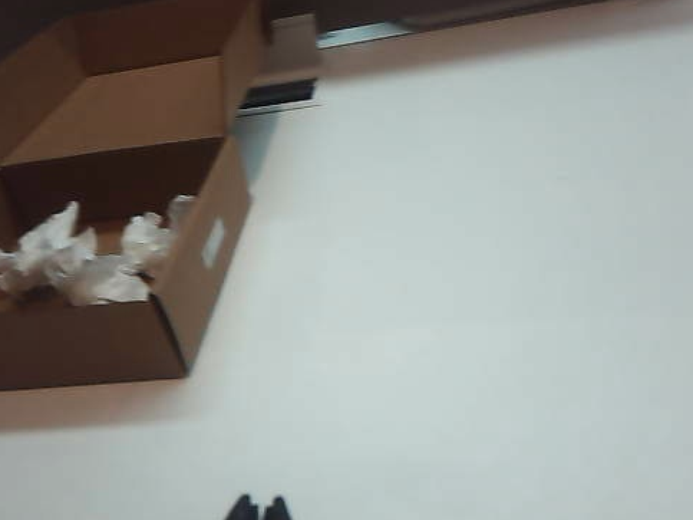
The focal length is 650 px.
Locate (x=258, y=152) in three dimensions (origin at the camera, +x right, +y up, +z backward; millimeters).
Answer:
(-79, 96, -587)

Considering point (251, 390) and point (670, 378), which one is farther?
point (251, 390)

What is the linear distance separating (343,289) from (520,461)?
0.521ft

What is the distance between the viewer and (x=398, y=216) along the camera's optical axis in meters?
0.47

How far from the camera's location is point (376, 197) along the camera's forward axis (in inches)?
19.37

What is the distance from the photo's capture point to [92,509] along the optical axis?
31.2 centimetres

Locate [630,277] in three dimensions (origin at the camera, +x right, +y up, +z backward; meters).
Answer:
(0.161, -0.010, -0.377)

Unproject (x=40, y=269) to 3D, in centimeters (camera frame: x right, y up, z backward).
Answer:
(-20.3, -0.6, -42.8)

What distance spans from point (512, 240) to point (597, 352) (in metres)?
0.11

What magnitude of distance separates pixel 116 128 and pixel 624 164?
38.9cm

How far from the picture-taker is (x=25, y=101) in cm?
55.8

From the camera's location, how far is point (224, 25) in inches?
24.54

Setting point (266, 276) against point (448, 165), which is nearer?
point (266, 276)

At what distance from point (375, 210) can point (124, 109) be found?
245 millimetres

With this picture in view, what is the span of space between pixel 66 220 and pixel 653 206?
403mm

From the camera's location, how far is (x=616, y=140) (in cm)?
49.5

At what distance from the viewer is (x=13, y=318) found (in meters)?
0.35

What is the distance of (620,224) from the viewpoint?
41.6 centimetres

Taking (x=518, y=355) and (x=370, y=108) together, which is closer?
(x=518, y=355)

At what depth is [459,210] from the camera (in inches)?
18.08

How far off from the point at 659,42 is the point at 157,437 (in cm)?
55.5

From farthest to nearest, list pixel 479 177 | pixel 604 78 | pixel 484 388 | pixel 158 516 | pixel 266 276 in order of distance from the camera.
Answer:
pixel 604 78 → pixel 479 177 → pixel 266 276 → pixel 484 388 → pixel 158 516

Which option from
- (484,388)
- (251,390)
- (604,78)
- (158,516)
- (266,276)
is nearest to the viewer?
(158,516)
